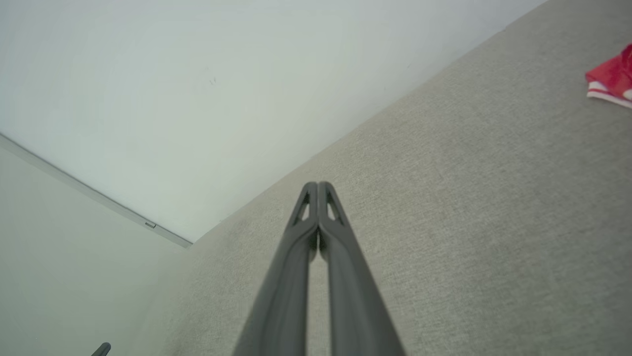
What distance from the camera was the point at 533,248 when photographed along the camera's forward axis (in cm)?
16.0

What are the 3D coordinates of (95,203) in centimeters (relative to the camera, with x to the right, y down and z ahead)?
(-79.5, 10.3, 85.2)

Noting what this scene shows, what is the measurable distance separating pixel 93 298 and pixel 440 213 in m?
1.012

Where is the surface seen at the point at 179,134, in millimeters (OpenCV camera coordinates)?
(-399, -122, 709)

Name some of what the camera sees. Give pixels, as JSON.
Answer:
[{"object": "garment", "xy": [612, 76]}]

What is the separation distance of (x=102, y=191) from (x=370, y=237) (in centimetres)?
105.2

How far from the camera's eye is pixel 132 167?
80.0cm

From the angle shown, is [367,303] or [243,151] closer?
[367,303]

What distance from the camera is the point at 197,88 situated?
62.2 cm

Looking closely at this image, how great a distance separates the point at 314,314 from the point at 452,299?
5.15 inches

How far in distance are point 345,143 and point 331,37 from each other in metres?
0.250

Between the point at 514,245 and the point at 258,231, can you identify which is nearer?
the point at 514,245

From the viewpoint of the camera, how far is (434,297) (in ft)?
0.602

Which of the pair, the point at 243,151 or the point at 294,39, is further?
the point at 243,151

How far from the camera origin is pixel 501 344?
0.471 feet

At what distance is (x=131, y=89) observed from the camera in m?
0.637

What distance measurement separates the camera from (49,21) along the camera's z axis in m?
0.539

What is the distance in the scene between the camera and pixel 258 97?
0.622 metres
